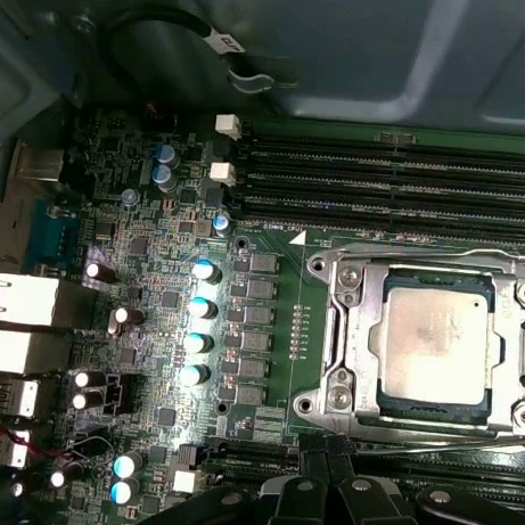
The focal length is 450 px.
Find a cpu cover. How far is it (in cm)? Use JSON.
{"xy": [358, 342], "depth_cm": 17.1}
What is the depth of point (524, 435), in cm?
16.5
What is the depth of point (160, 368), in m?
0.179
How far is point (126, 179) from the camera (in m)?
0.192
